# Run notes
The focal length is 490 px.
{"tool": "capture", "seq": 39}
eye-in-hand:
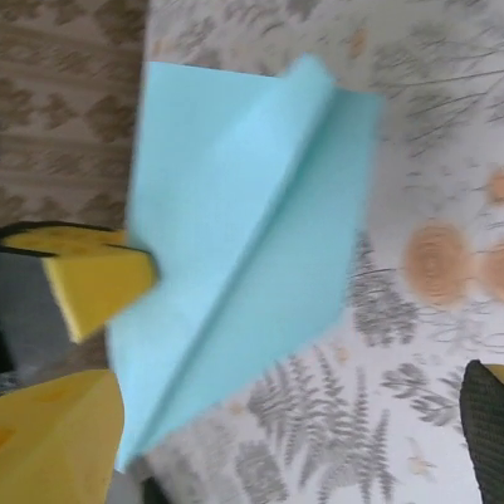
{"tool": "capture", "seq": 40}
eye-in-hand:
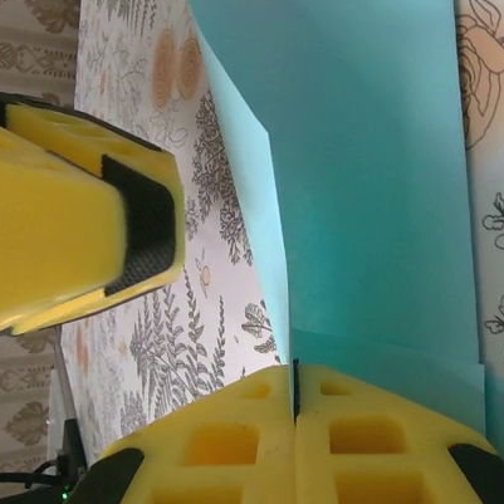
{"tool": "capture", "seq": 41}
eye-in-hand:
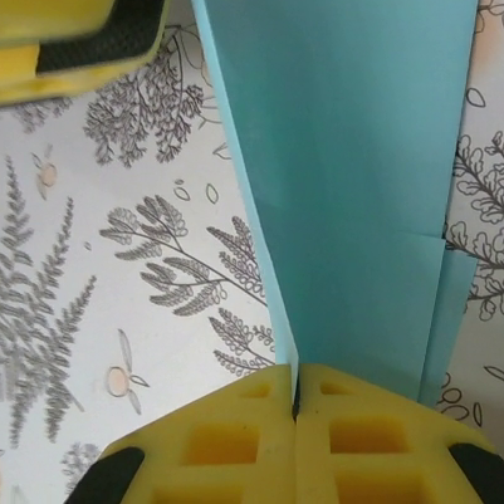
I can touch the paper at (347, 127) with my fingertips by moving 12 mm right, 41 mm up and 34 mm forward.
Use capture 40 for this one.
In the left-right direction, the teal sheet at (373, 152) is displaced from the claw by 17 mm right.
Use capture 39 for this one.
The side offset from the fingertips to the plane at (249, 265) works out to 16 mm left.
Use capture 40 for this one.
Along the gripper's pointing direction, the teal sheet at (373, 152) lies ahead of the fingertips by 27 mm.
